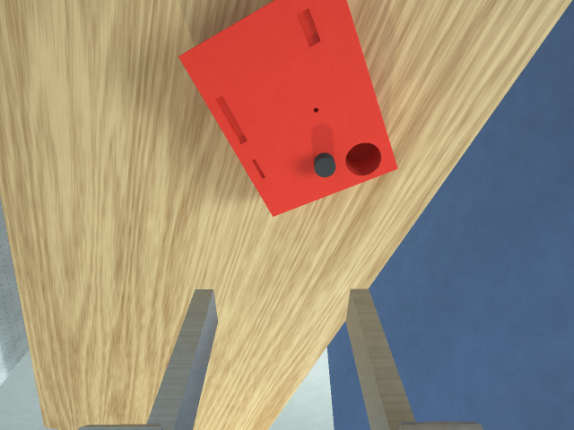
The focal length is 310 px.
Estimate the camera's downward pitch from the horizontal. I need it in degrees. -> 57
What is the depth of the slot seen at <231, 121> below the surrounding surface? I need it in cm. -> 0.3
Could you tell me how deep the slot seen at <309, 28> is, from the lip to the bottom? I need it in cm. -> 0.3
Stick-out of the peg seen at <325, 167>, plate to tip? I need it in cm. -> 1.4
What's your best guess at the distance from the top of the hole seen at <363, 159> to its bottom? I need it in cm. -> 3.9
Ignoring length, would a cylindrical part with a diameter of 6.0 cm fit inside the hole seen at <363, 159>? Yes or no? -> No.
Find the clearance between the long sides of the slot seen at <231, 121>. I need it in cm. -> 0.8
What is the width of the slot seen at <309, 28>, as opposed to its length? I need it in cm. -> 1.0
